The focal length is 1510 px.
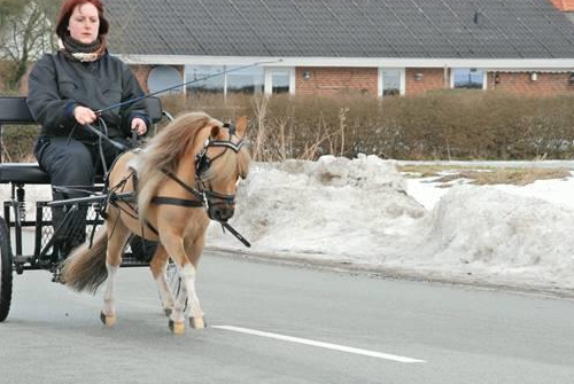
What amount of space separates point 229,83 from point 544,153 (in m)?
20.9

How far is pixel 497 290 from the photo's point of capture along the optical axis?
1387 centimetres

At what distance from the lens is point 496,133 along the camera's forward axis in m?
34.1

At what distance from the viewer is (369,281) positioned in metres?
14.8

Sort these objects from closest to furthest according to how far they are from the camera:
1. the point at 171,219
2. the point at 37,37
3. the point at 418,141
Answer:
1. the point at 171,219
2. the point at 418,141
3. the point at 37,37

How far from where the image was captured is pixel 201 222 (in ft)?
33.3

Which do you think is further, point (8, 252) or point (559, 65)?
point (559, 65)

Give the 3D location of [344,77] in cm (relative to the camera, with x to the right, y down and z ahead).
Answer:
(209, -415, 5453)

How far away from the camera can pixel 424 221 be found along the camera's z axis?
17463 mm

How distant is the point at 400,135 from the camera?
34477 mm

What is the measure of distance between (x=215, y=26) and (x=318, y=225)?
3641 centimetres

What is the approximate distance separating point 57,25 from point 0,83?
37.2 metres

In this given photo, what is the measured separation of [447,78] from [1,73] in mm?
16726

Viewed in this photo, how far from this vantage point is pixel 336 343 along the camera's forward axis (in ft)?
34.1

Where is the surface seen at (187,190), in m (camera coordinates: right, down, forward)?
(-0.65, -0.01, 9.96)

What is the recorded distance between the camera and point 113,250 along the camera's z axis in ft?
35.5

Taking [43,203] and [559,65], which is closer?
[43,203]

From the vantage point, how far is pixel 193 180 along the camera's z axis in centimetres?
993

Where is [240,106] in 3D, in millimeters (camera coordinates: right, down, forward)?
(-995, -1844, 32385)

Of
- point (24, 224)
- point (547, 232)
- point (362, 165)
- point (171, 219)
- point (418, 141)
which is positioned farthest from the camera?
point (418, 141)

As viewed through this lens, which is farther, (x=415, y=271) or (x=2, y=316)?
(x=415, y=271)

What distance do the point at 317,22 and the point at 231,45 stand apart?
12.5 ft

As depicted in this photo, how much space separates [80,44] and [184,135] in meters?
1.70
